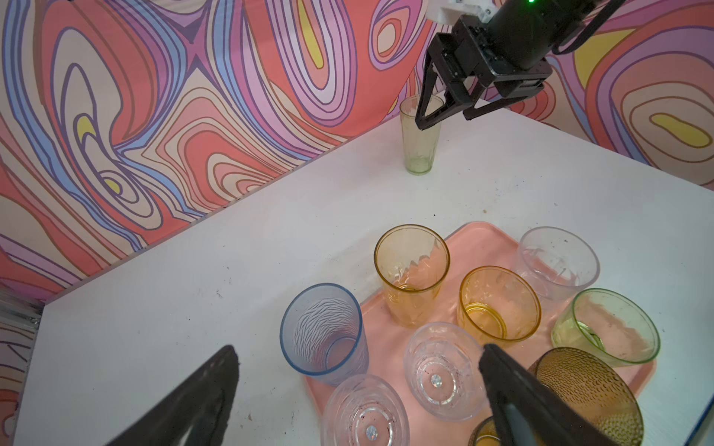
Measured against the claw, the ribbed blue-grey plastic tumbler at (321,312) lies left.
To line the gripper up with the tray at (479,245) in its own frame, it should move 208 millimeters to the right and 144 millimeters down.
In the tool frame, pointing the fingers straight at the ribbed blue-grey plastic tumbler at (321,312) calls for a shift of 44 millimeters to the left and 139 millimeters down.
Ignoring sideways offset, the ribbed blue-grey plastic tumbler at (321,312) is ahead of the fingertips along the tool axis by 156 millimeters.
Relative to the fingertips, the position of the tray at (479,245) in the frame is higher.
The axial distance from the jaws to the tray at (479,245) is 301 millimeters.
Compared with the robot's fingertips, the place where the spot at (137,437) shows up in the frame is lower.
